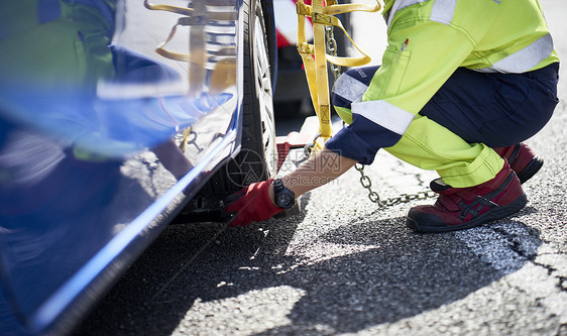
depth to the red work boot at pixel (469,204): 2.11 m
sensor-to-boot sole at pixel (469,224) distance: 2.10 m
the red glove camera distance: 2.05 m
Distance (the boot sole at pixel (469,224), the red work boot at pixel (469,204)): 0.05 m
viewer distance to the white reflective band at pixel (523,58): 2.02 m
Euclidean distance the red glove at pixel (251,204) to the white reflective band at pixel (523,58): 0.73 m
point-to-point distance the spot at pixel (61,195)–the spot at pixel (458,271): 0.88 m
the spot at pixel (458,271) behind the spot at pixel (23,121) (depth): 0.51 m
